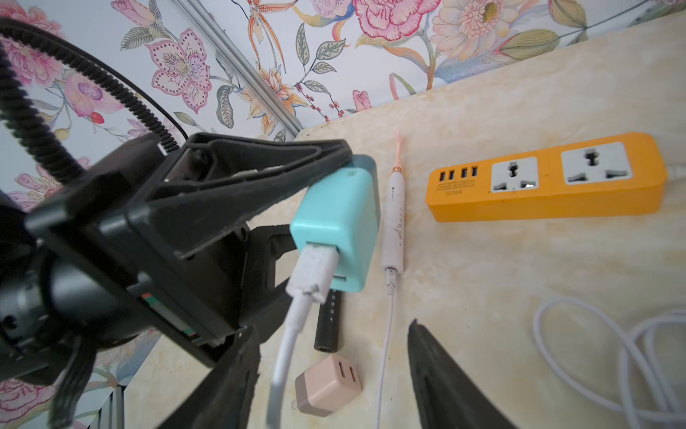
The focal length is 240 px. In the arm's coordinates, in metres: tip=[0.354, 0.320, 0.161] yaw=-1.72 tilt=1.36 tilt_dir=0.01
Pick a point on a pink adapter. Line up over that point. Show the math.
Pink adapter: pixel (326, 384)
Where the gripper would land: (454, 413)
Error right in the picture ~ -0.084 m
Error up in the picture ~ 0.019 m
Picture right, in the arm's axes = (cos(yaw), sin(yaw)) = (cos(-1.72), sin(-1.72)) = (-0.149, -0.989)
Picture up, in the arm's axes = (-sin(yaw), cos(yaw)) = (0.989, -0.149)
Move = error right * picture right + error up * picture up = -0.084 * (-0.149, -0.989) + 0.019 * (0.989, -0.149) = (0.031, 0.080) m
Target = tip + move = (0.354, 0.320) + (0.031, 0.080) = (0.385, 0.400) m
Distance to move = sqrt(0.031**2 + 0.080**2) = 0.086 m
Lined up to begin with (within 0.02 m)? 0.086 >= 0.02, so no
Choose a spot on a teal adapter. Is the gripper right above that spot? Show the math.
Teal adapter: pixel (336, 207)
Where the gripper would land: (454, 413)
Error right in the picture ~ 0.025 m, after correcting for the viewing angle (in raw pixels, the point is left of the landing spot)
Error up in the picture ~ 0.027 m
Picture right, in the arm's axes = (cos(yaw), sin(yaw)) = (cos(-1.72), sin(-1.72)) = (-0.149, -0.989)
Picture up, in the arm's axes = (-sin(yaw), cos(yaw)) = (0.989, -0.149)
Move = error right * picture right + error up * picture up = 0.025 * (-0.149, -0.989) + 0.027 * (0.989, -0.149) = (0.023, -0.029) m
Target = tip + move = (0.354, 0.320) + (0.023, -0.029) = (0.377, 0.291) m
Distance to move = sqrt(0.023**2 + (-0.029)**2) = 0.037 m
Lined up (within 0.02 m)? 0.037 >= 0.02, so no
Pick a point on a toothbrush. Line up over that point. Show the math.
Toothbrush: pixel (394, 207)
Where the gripper would land: (454, 413)
Error right in the picture ~ 0.000 m
Error up in the picture ~ 0.184 m
Picture right, in the arm's axes = (cos(yaw), sin(yaw)) = (cos(-1.72), sin(-1.72)) = (-0.149, -0.989)
Picture up, in the arm's axes = (-sin(yaw), cos(yaw)) = (0.989, -0.149)
Move = error right * picture right + error up * picture up = 0.000 * (-0.149, -0.989) + 0.184 * (0.989, -0.149) = (0.182, -0.027) m
Target = tip + move = (0.354, 0.320) + (0.182, -0.027) = (0.536, 0.293) m
Distance to move = sqrt(0.182**2 + (-0.027)**2) = 0.184 m
Lined up to begin with (within 0.02 m)? 0.184 >= 0.02, so no
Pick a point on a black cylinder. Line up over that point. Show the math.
Black cylinder: pixel (329, 323)
Where the gripper would land: (454, 413)
Error right in the picture ~ -0.096 m
Error up in the picture ~ 0.076 m
Picture right, in the arm's axes = (cos(yaw), sin(yaw)) = (cos(-1.72), sin(-1.72)) = (-0.149, -0.989)
Picture up, in the arm's axes = (-sin(yaw), cos(yaw)) = (0.989, -0.149)
Move = error right * picture right + error up * picture up = -0.096 * (-0.149, -0.989) + 0.076 * (0.989, -0.149) = (0.089, 0.084) m
Target = tip + move = (0.354, 0.320) + (0.089, 0.084) = (0.443, 0.404) m
Distance to move = sqrt(0.089**2 + 0.084**2) = 0.122 m
Lined up to begin with (within 0.02 m)? 0.122 >= 0.02, so no
